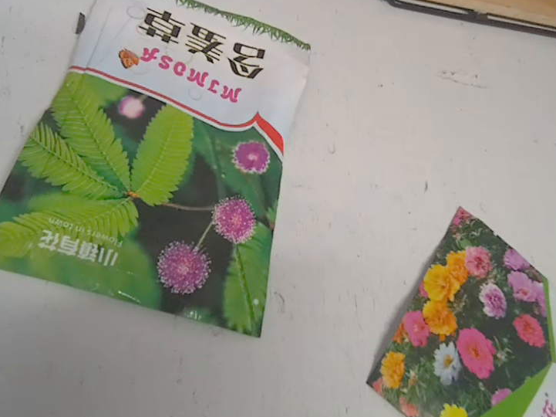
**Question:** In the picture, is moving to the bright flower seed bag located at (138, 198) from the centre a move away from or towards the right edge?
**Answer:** away from

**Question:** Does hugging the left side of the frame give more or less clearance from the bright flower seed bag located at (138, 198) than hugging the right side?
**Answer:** less

